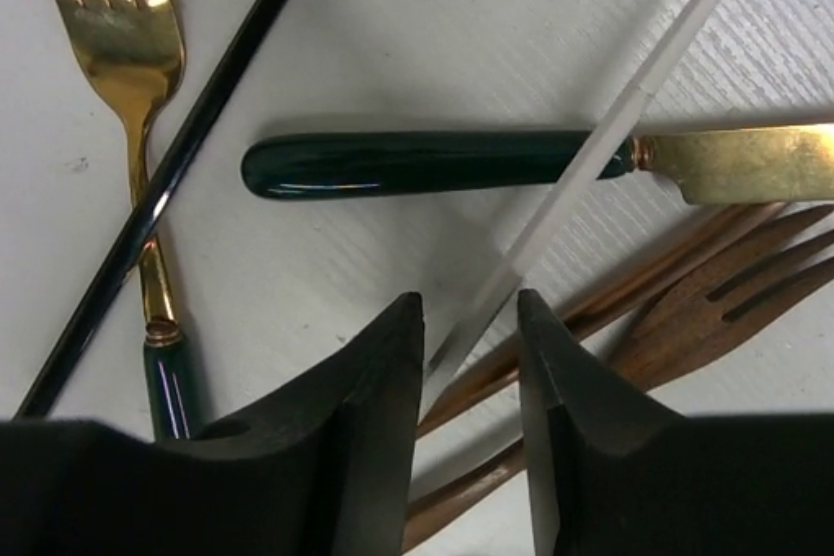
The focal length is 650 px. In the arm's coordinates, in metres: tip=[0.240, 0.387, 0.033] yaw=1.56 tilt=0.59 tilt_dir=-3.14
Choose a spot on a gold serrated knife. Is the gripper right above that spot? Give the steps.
Gold serrated knife: pixel (833, 160)
Where the gripper would land: (470, 297)
Error right in the picture ≈ 0.076 m
Error up in the picture ≈ 0.034 m
Picture right, in the arm's axes = (cos(yaw), sin(yaw)) = (cos(1.56), sin(1.56)) = (0.011, 1.000)
Picture up, in the arm's axes = (-sin(yaw), cos(yaw)) = (-1.000, 0.011)
Move = error right * picture right + error up * picture up = 0.076 * (0.011, 1.000) + 0.034 * (-1.000, 0.011) = (-0.033, 0.076) m
Goal = tip + move = (0.240, 0.387) + (-0.033, 0.076) = (0.207, 0.463) m
Length of the move = sqrt((-0.033)^2 + 0.076^2) = 0.083 m
Lined up (within 0.02 m)? 0.083 >= 0.02, so no
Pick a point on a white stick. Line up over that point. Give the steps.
White stick: pixel (604, 142)
Where the gripper would land: (470, 297)
Error right in the picture ≈ 0.029 m
Error up in the picture ≈ 0.037 m
Picture right, in the arm's axes = (cos(yaw), sin(yaw)) = (cos(1.56), sin(1.56)) = (0.011, 1.000)
Picture up, in the arm's axes = (-sin(yaw), cos(yaw)) = (-1.000, 0.011)
Move = error right * picture right + error up * picture up = 0.029 * (0.011, 1.000) + 0.037 * (-1.000, 0.011) = (-0.037, 0.029) m
Goal = tip + move = (0.240, 0.387) + (-0.037, 0.029) = (0.203, 0.416) m
Length of the move = sqrt((-0.037)^2 + 0.029^2) = 0.047 m
Lined up before the move (within 0.02 m)? 0.047 >= 0.02, so no
